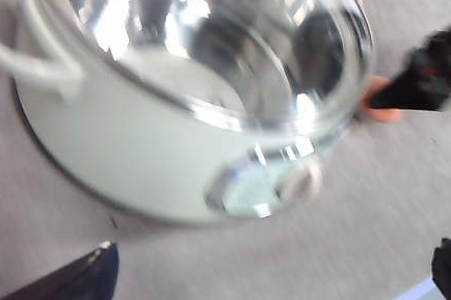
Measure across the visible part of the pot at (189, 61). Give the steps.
True size ≈ 24.1 cm
Edges: (1, 66), (370, 66)
Size in pixels = 370 − 1 = 369 px
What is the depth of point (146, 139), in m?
0.28
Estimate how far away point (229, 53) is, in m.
0.43
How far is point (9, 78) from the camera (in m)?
0.38
